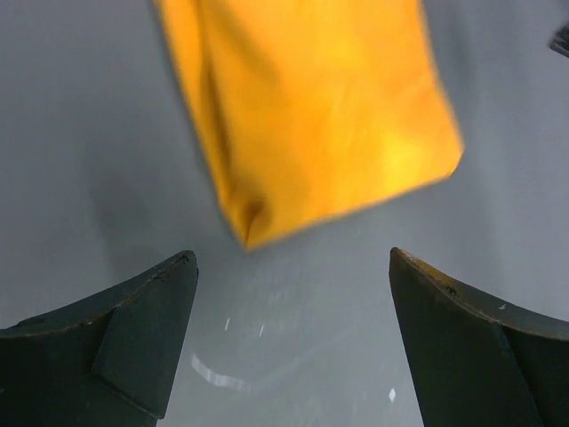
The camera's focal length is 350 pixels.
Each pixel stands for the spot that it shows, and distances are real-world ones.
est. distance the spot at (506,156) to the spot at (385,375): 8.5 inches
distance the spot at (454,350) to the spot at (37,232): 6.2 inches
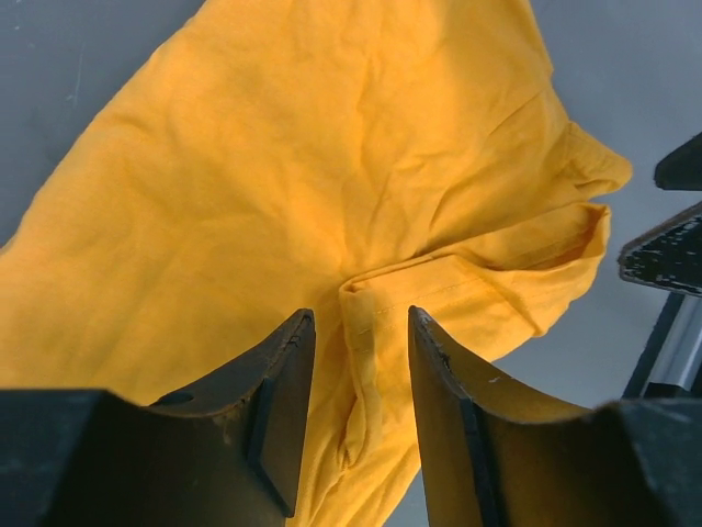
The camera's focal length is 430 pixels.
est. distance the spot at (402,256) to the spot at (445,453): 4.0 inches
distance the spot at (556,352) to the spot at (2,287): 9.4 inches
